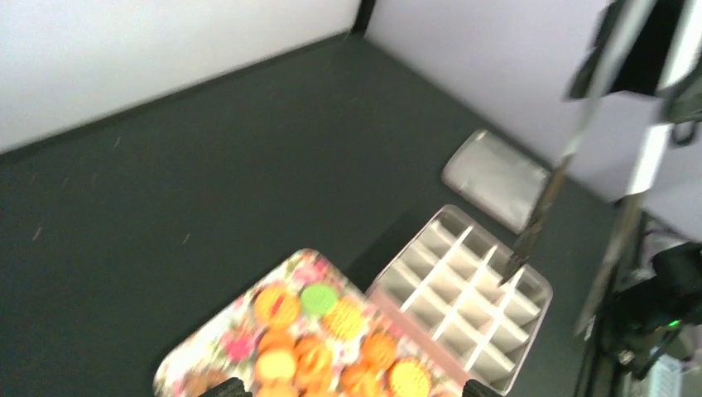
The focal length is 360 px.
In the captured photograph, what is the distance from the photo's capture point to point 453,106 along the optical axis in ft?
2.582

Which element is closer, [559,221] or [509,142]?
[559,221]

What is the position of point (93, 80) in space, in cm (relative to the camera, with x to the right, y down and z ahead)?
(-35.2, -16.3, 48.2)

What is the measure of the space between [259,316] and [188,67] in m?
0.436

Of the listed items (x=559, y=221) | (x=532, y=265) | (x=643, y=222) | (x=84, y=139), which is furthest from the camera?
(x=643, y=222)

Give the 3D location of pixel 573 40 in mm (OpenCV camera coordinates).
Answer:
(415, -304, 675)

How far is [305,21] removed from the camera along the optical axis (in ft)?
2.455

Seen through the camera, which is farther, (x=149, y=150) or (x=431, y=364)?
(x=149, y=150)

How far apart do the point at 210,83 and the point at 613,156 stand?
0.795 metres

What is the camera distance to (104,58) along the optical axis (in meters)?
0.474

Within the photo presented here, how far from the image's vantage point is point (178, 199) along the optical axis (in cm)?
46.2

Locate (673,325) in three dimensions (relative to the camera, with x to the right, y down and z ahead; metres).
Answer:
(0.474, 0.184, 0.529)

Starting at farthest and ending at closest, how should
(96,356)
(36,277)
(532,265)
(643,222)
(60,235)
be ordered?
1. (643,222)
2. (532,265)
3. (60,235)
4. (36,277)
5. (96,356)

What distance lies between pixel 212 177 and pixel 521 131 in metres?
0.673

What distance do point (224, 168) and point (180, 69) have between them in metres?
0.205

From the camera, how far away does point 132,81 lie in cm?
52.8

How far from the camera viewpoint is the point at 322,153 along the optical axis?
58.7 centimetres

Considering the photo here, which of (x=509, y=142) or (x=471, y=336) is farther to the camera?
(x=509, y=142)

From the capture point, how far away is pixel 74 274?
0.375m

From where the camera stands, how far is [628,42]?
0.170 meters

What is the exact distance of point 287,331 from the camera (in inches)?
15.31

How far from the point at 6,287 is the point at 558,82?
0.904 metres

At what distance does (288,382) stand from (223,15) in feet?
1.805
